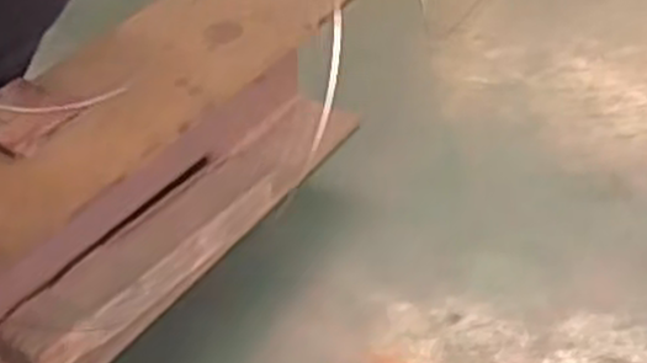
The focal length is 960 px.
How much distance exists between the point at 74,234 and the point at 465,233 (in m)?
0.439

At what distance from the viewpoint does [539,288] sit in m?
1.056

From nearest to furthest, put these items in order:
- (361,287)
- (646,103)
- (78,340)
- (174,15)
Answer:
(78,340)
(361,287)
(174,15)
(646,103)

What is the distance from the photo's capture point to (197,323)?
39.82 inches

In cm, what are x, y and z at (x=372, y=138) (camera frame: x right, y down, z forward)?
(6.6, -5.7, 127.8)

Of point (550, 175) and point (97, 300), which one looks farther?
point (550, 175)

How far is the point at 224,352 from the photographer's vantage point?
969 mm

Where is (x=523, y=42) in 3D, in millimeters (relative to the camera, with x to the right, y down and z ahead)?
(307, -214, 1478)

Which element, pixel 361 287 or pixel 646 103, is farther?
pixel 646 103

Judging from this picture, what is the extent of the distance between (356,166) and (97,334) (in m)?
0.410

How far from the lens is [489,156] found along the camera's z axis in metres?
1.223

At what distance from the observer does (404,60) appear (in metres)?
1.440

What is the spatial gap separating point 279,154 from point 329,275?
0.189 m

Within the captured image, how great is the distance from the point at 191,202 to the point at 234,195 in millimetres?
51

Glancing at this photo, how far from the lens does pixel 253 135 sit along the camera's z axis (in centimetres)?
122.8

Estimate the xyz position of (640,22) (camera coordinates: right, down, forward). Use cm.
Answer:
(49.9, -25.1, 151.4)

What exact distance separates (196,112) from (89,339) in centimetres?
25.4

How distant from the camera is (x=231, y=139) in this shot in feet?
4.014

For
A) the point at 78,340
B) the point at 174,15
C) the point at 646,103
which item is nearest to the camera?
the point at 78,340

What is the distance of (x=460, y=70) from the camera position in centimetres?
140.9

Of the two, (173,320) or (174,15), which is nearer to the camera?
(173,320)

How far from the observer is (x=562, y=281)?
41.88 inches

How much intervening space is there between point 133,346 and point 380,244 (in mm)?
301
